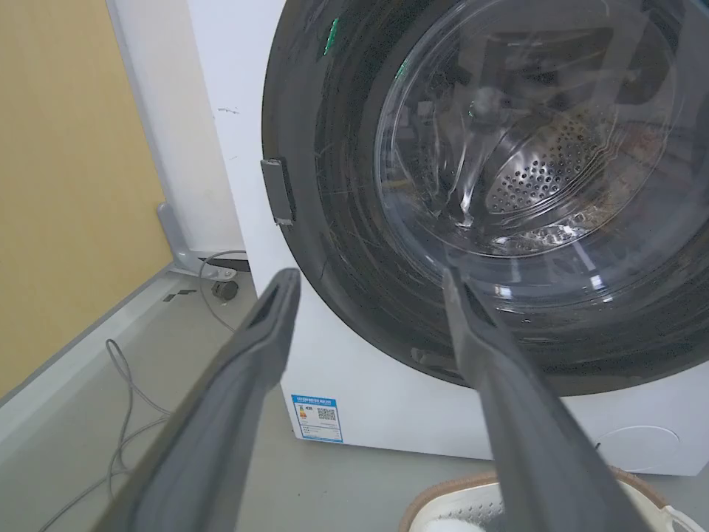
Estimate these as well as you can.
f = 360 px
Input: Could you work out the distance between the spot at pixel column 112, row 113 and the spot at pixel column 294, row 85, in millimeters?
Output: 775 mm.
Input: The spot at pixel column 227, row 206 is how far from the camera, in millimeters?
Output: 1009 mm.
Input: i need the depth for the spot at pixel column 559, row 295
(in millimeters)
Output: 371 mm.
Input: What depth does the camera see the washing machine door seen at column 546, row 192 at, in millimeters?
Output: 352 mm.
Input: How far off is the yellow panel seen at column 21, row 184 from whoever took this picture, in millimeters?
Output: 675 mm.
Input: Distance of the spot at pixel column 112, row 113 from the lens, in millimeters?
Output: 827 mm.
